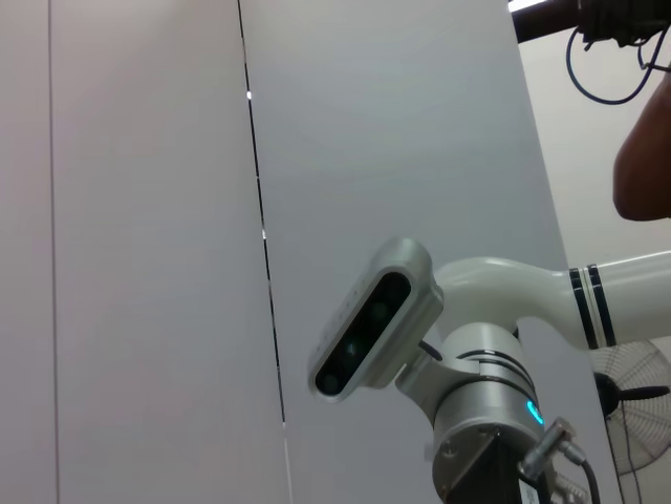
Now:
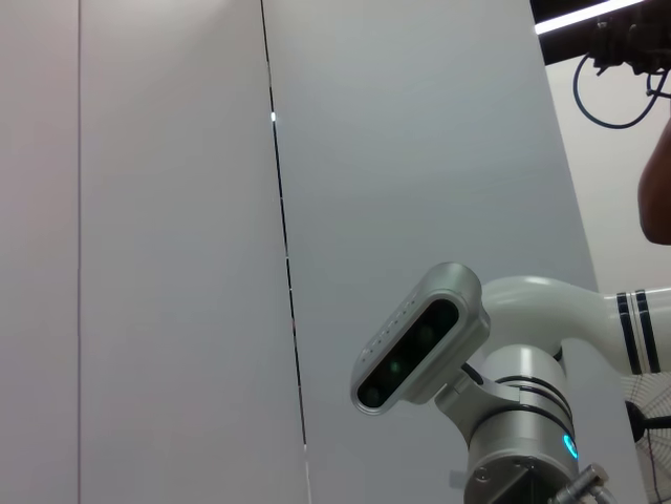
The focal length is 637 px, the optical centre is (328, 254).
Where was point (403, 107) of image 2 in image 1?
[378, 86]
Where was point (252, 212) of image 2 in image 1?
[227, 192]
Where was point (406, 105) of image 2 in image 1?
[381, 84]
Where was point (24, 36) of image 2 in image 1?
out of view
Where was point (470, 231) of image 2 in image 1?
[443, 210]
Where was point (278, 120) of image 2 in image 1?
[254, 97]
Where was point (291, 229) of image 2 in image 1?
[268, 208]
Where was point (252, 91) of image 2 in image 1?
[226, 70]
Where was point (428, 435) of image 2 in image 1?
[402, 409]
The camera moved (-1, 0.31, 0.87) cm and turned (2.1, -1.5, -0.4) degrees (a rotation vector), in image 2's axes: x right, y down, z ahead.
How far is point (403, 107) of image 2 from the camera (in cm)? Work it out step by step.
Same point in image 1: (378, 86)
Lens distortion: small
With the camera's turn undone = (378, 86) rotated by (-2.1, 1.5, 0.4) degrees = (395, 111)
Disparity in x = 395 - 403 = -8 px, too small to triangulate
Estimated depth: about 92.8 cm
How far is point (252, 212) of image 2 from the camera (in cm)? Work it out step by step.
Same point in image 1: (227, 192)
Lens distortion: small
With the camera's turn undone = (227, 192) rotated by (-2.1, 1.5, 0.4) degrees = (245, 215)
Disparity in x = 245 - 252 = -7 px, too small to triangulate
Estimated depth: about 88.6 cm
